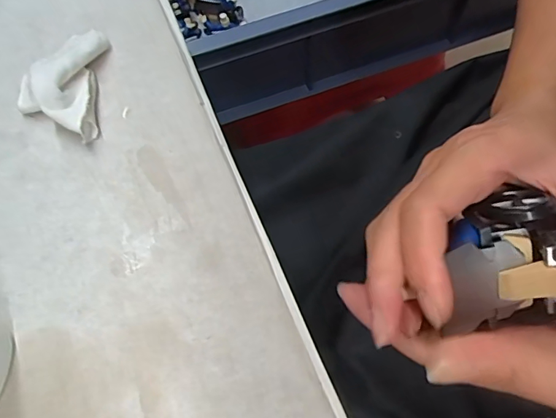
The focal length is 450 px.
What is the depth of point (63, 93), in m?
0.207
